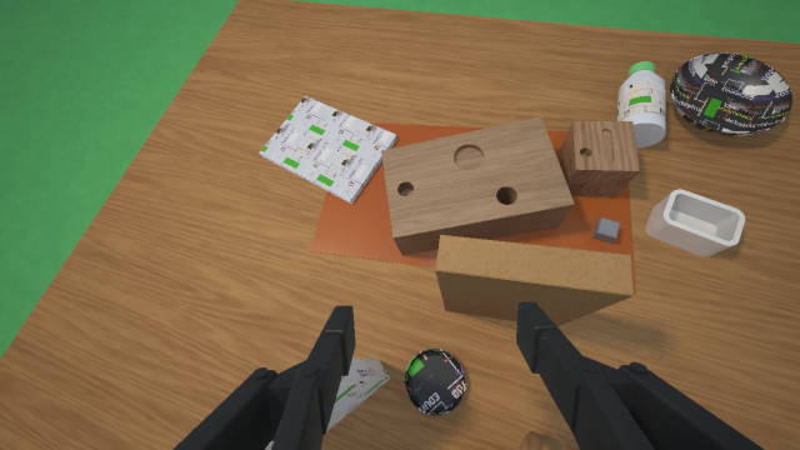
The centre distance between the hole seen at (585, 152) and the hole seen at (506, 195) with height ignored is 10.4 cm.
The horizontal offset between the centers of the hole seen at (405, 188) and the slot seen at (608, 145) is 23.2 cm.
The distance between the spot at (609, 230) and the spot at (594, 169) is 7.4 cm.
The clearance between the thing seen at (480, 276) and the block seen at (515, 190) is 5.2 cm.
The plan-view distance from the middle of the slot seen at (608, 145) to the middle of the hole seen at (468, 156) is 15.4 cm.
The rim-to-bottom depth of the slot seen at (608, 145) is 0.3 cm.
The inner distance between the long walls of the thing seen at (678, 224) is 3.6 cm.
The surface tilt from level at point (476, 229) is 90°.
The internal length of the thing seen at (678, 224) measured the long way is 6.0 cm.
